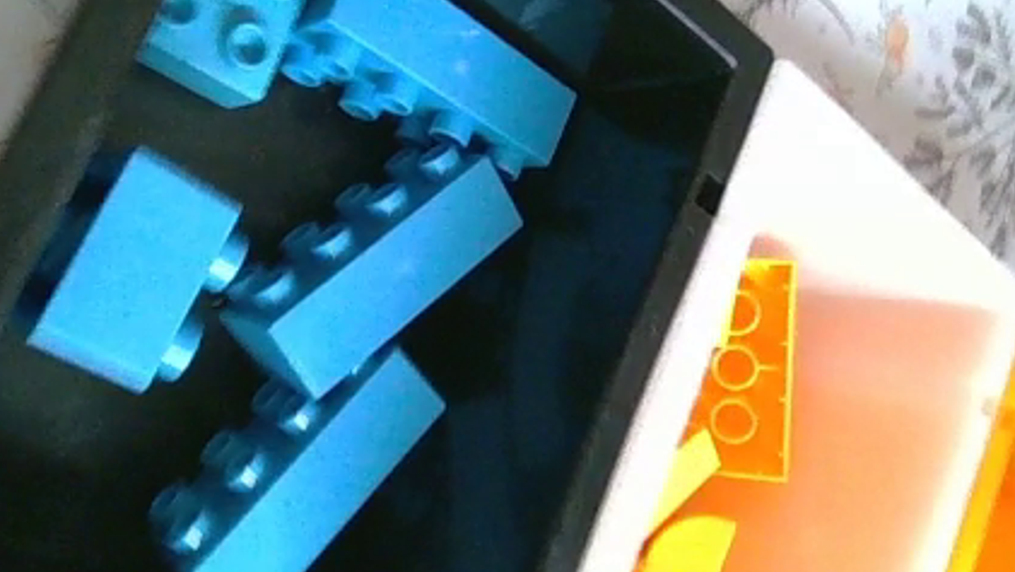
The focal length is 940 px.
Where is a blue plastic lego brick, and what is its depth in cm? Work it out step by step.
Location: (283, 481)
Opposite edges: (251, 428), (348, 521)
Apparent size = sqrt((348 - 251)**2 + (521 - 428)**2) = 134 px
True size ~ 2.9 cm
Distance from the camera = focal length * true size / apparent size = 940 * 2.9 / 134 = 20.3 cm
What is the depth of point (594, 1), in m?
0.185
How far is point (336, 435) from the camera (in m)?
0.197
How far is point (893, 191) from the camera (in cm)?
22.2
